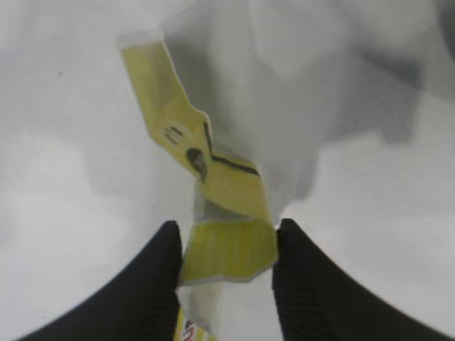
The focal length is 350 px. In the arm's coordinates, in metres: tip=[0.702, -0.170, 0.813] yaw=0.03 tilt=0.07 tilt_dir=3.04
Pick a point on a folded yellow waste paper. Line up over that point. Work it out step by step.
Folded yellow waste paper: pixel (212, 192)
Going straight down, the gripper lands at: (225, 230)
Offset right in the picture ≈ -0.005 m
Offset up in the picture ≈ 0.015 m
Picture right, in the arm's axes = (cos(yaw), sin(yaw)) = (cos(0.03), sin(0.03)) = (1.000, 0.030)
Picture up, in the arm's axes = (-sin(yaw), cos(yaw)) = (-0.030, 1.000)
Move = offset right × picture right + offset up × picture up = -0.005 × (1.000, 0.030) + 0.015 × (-0.030, 1.000) = (-0.005, 0.015) m
New position = tip + move = (0.702, -0.170) + (-0.005, 0.015) = (0.697, -0.155) m
Distance to move = √((-0.005)² + 0.015²) = 0.016 m
Lined up before the move (within 0.02 m)? 0.016 < 0.02, so yes
